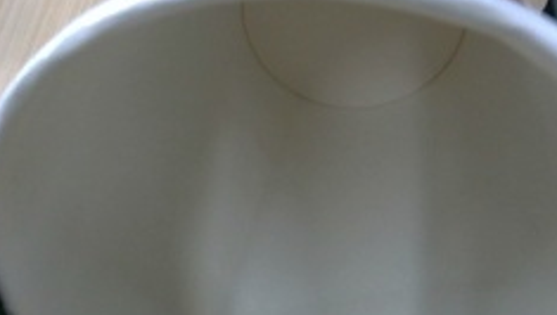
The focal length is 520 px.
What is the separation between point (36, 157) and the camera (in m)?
0.070

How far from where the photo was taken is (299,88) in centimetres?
17.6

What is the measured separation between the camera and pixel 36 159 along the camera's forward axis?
0.231 ft

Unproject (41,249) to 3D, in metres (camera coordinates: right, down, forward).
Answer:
(-0.036, 0.014, 0.077)

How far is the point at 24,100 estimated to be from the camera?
6.0 cm

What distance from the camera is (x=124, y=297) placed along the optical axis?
0.301 ft

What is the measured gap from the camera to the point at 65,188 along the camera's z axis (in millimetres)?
79

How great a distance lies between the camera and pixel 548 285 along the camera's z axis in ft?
0.283

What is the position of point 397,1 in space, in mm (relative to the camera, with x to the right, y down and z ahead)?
(11, -14, 46)

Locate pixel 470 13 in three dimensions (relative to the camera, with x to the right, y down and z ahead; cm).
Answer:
(1.7, -1.3, 4.6)

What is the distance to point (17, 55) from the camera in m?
0.259

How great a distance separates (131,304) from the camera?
9.3 centimetres
